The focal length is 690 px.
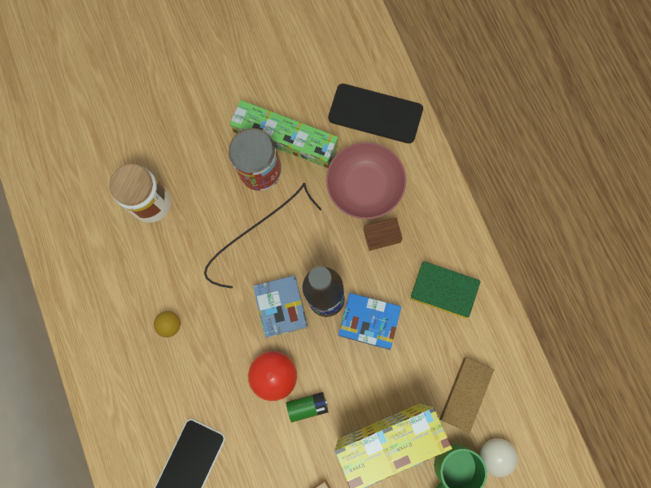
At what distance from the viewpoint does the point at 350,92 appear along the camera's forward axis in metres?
1.208

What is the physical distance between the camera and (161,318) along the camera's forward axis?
3.635 ft

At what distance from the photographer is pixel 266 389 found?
1054mm

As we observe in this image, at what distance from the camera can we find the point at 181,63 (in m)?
1.240

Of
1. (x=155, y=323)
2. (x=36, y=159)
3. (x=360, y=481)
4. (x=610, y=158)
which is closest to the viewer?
(x=360, y=481)

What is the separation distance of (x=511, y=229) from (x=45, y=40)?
50.05 inches

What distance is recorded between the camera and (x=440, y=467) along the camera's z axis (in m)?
1.006

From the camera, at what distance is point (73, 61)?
4.100ft

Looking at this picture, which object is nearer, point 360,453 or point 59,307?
point 360,453

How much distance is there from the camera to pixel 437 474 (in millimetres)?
1051

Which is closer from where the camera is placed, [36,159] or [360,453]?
[360,453]

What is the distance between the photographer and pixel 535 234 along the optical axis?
192.7 centimetres

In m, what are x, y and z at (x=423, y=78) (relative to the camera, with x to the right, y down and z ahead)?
(0.288, -0.486, 2.034)

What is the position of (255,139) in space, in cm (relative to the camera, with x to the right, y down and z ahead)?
(-10.9, -16.4, 108.9)

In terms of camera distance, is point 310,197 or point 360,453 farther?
point 310,197

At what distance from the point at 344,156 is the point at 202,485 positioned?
58.0 cm

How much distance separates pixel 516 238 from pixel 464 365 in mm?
920

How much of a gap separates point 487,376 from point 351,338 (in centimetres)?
22.0

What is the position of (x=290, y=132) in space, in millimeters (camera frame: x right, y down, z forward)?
(-58, -187, 1165)

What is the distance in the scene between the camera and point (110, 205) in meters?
1.192

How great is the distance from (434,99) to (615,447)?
1070 mm

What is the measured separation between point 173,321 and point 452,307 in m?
0.446

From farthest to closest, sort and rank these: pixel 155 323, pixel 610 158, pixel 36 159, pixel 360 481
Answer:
pixel 610 158 > pixel 36 159 > pixel 155 323 > pixel 360 481
